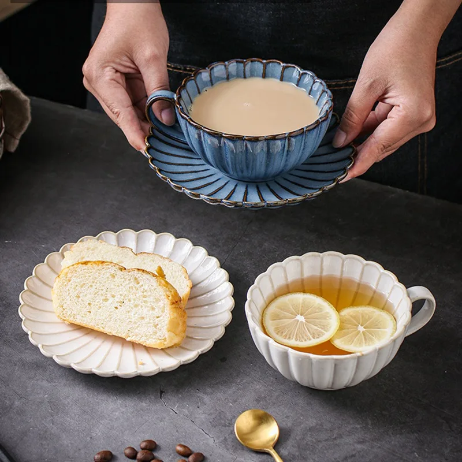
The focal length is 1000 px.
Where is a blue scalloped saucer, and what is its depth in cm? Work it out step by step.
Pixel: (246, 192)
Opposite edges: (149, 164), (343, 177)
Size in pixels = sqrt((343 - 149)^2 + (177 - 164)^2) = 194 px
True size ≈ 14.7 cm
Distance from the camera = focal length * true size / size in pixels = 1000 * 14.7 / 194 = 75.8 cm
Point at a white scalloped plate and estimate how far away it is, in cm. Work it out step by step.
Pixel: (117, 349)
Opposite edges: (23, 330), (231, 293)
Size in pixels = sqrt((231 - 23)^2 + (330 - 293)^2) = 211 px
True size ≈ 15.5 cm
Distance from the camera = focal length * true size / size in pixels = 1000 * 15.5 / 211 = 73.5 cm
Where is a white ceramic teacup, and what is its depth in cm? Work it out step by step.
Pixel: (334, 364)
Opposite edges: (249, 323), (432, 314)
Size in pixels = sqrt((432 - 249)^2 + (323 - 314)^2) = 183 px
True size ≈ 12.6 cm
Distance from the camera = focal length * true size / size in pixels = 1000 * 12.6 / 183 = 68.9 cm
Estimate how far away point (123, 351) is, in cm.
71.6
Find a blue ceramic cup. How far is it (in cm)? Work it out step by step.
Pixel: (243, 146)
Opposite edges: (146, 114), (326, 127)
Size in pixels = sqrt((326 - 146)^2 + (127 - 114)^2) = 180 px
True size ≈ 13.3 cm
Distance from the camera = focal length * true size / size in pixels = 1000 * 13.3 / 180 = 73.9 cm
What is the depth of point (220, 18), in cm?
89.6
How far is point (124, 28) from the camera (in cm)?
82.6
